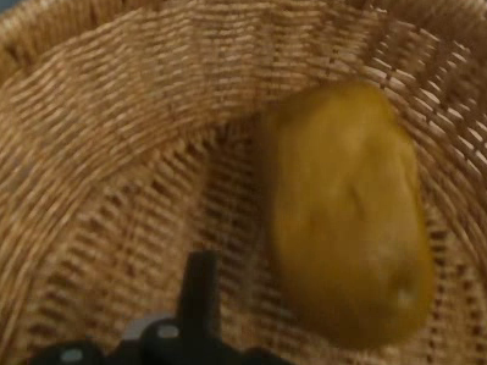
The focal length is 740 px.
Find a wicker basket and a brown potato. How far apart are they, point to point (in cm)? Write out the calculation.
Wicker basket: pixel (72, 167), depth ~ 27.4 cm
Brown potato: pixel (346, 209), depth ~ 25.2 cm
Gap across the image ~ 9.9 cm
Depth gap = 27.4 - 25.2 = 2.2 cm
Straight-line distance = sqrt(gap across the image**2 + depth gap**2) = sqrt(9.9**2 + 2.2**2) = 10.1 cm
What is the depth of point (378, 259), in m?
0.247
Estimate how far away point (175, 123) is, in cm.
29.0
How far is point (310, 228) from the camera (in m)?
0.253
